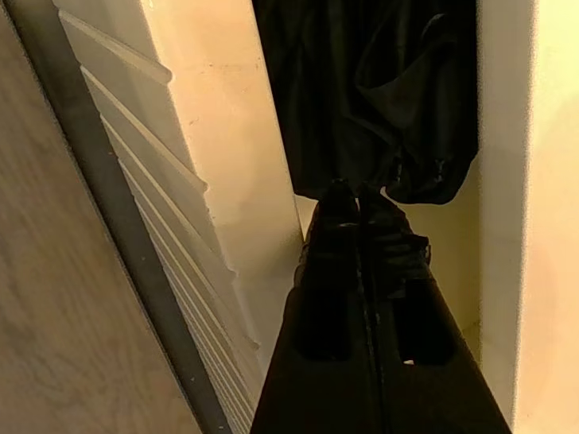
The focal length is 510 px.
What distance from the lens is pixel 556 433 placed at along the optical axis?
217 mm

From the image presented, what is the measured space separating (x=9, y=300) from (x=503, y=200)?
20.14 inches

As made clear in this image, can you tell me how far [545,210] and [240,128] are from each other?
0.305 ft

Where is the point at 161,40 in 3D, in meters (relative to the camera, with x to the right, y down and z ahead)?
(-0.024, -0.033, 0.096)

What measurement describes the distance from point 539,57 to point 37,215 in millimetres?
485

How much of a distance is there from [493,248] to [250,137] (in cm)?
8.9

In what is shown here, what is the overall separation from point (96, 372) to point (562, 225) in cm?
56.5

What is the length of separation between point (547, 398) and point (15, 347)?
51.9 centimetres

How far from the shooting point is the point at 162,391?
2.135 ft

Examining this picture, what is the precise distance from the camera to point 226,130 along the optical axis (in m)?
0.11

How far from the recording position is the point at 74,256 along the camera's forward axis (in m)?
0.53

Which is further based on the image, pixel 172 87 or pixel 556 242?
pixel 556 242

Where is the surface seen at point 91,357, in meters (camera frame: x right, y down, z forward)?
(-0.223, 0.159, 0.584)

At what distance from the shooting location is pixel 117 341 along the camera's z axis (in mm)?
592

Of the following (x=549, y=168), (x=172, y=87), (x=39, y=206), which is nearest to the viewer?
(x=172, y=87)

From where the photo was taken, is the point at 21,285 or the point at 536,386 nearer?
the point at 536,386

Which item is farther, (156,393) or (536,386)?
(156,393)

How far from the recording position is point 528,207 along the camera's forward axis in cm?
14.0

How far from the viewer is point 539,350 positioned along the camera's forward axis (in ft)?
0.58

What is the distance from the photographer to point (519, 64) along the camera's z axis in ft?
0.40

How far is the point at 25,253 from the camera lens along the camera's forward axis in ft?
1.66

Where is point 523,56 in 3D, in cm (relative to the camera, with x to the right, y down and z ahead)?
(5.6, -3.8, 12.1)

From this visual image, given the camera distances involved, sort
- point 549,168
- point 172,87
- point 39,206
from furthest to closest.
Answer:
point 39,206 > point 549,168 > point 172,87
